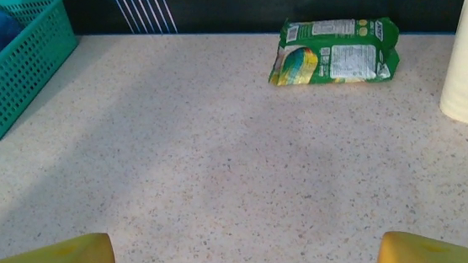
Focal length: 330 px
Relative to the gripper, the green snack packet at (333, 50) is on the right.
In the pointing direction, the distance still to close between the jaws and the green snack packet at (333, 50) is 39.0 cm.
